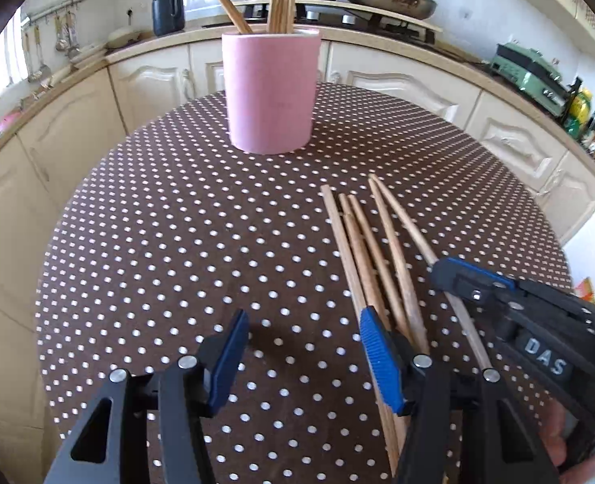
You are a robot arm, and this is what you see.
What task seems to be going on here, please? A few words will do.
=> Putting sticks into a cup
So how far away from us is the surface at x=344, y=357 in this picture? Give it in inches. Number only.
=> 4.6
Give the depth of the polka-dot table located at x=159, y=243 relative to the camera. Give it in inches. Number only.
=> 6.0
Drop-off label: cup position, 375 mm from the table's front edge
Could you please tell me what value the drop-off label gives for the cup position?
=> 375 mm
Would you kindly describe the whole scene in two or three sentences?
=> A round table with a brown and white polka-dot covering stands in a kitchen, with a pink cup holding some wooden sticks near its far side. More thin wooden sticks lie on the table, and black grippers with blue tips reach in from the bottom and right. Pale cabinets, a counter and a stove curve around the background.
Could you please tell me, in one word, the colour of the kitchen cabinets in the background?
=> Cream
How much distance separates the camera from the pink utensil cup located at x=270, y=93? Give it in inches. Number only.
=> 6.6
